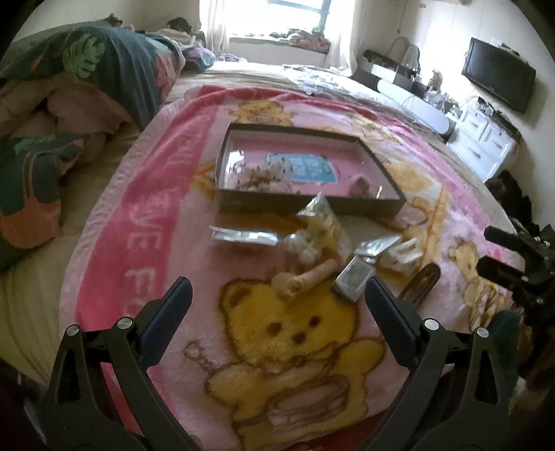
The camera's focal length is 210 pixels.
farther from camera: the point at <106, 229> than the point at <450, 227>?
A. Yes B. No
B. No
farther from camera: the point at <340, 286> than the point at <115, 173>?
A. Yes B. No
B. No
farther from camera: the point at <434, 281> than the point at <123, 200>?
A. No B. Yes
A. No
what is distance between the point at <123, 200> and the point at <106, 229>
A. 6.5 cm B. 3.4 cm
A. 6.5 cm
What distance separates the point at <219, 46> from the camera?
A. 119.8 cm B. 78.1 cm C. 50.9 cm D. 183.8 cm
D. 183.8 cm
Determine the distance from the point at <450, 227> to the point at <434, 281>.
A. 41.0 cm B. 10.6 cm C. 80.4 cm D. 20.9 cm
D. 20.9 cm
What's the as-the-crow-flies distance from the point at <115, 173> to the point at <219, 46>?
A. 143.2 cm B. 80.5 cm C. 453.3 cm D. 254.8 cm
D. 254.8 cm
